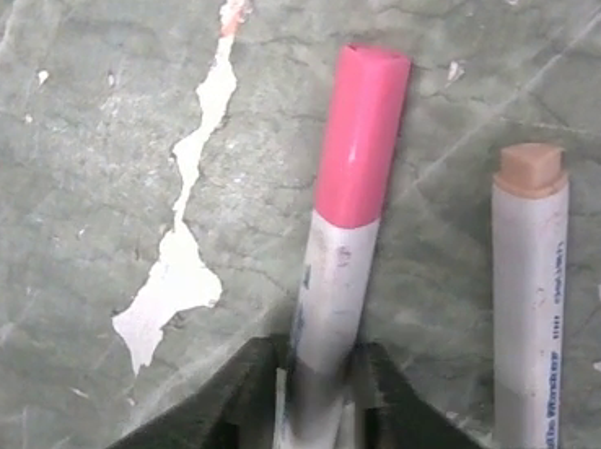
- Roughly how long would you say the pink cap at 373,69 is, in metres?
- I'd guess 0.032 m.
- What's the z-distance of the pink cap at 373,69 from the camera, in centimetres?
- Close to 11.7 cm.
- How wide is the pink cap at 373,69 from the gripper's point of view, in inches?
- Close to 0.5 in.
